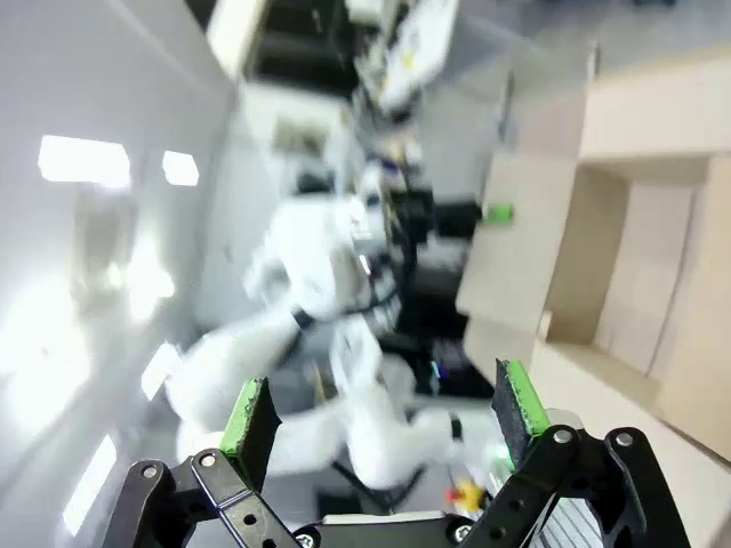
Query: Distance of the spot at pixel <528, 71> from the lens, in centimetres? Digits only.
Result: 234.5
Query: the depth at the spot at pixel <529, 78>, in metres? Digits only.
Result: 2.328
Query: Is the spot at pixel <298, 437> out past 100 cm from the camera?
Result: no
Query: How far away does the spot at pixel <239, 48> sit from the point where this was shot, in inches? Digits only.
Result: 157.2
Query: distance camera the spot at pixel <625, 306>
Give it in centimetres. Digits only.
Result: 48.1
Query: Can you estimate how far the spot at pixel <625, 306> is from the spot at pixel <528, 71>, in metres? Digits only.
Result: 2.459
